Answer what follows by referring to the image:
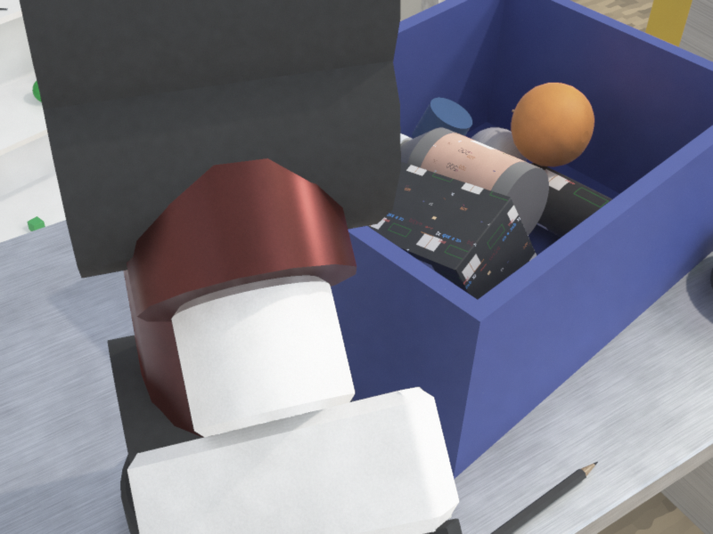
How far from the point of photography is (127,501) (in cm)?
64.7

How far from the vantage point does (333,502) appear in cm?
30.7

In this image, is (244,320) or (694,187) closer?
(244,320)

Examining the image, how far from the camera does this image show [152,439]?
1.827ft

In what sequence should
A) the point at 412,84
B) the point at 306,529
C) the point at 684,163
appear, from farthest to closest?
the point at 412,84
the point at 684,163
the point at 306,529

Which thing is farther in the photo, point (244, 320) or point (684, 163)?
point (684, 163)

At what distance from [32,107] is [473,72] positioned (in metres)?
1.434

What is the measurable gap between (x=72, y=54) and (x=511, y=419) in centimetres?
53.4

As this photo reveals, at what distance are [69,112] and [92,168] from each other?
0.060 ft

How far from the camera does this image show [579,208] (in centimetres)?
86.2

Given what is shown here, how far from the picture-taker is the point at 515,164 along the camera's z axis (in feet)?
2.501

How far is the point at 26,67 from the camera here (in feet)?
7.250

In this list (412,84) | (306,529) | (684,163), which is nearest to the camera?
(306,529)

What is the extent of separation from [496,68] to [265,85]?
74.5cm

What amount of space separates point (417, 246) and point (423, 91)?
0.988ft

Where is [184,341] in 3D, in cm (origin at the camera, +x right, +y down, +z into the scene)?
(-5.8, 2.5, 32.1)

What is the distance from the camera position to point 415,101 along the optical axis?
93.7cm

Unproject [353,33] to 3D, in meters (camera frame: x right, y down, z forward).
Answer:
(-0.001, -0.074, 0.299)

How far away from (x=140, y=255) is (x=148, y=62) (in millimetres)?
66

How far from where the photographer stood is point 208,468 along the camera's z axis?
321 millimetres

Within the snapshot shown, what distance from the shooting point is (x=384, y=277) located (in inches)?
25.52

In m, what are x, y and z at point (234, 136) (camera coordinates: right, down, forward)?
(-0.039, -0.042, 0.303)
